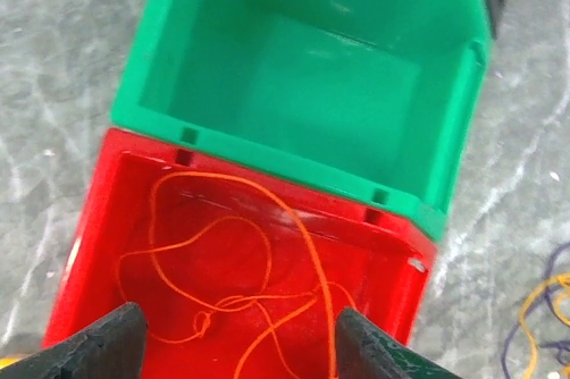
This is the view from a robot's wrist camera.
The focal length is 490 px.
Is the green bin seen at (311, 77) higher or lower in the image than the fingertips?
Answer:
higher
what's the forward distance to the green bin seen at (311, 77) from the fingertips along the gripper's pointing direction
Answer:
191 millimeters
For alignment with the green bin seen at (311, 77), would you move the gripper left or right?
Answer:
right
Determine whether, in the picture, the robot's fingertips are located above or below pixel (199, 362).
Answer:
above
